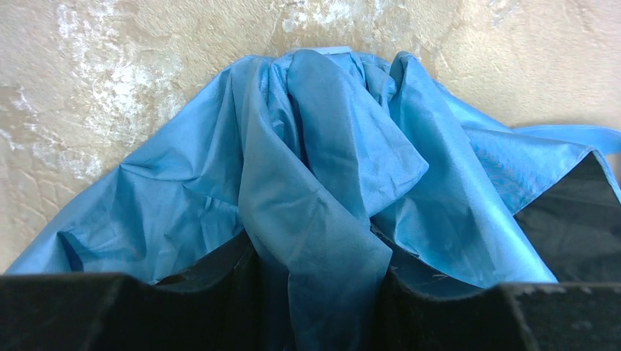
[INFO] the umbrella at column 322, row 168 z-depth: 10 cm.
